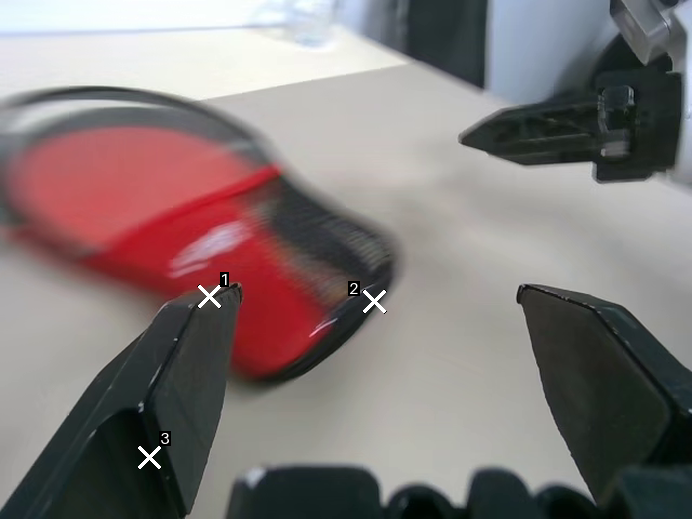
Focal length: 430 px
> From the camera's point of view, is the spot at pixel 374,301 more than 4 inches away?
Yes.
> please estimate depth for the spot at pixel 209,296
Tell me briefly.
It's roughly 3.4 inches from the lens.
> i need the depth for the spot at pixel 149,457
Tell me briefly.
Approximately 2.4 inches.
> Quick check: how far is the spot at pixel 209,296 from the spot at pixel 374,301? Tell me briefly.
roughly 6.3 inches
